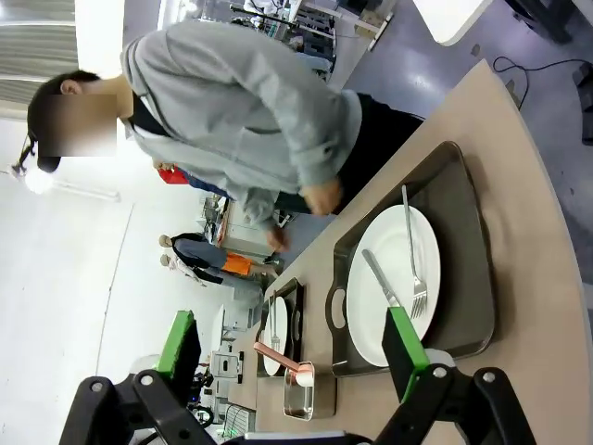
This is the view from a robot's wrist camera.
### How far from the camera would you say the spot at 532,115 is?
106.8 centimetres

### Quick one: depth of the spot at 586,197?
81.9 centimetres

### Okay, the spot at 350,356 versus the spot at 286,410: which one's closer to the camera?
the spot at 350,356

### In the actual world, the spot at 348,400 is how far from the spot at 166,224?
566.5 centimetres

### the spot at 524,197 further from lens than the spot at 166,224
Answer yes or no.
no

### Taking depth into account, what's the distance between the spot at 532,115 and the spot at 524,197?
110.2 centimetres

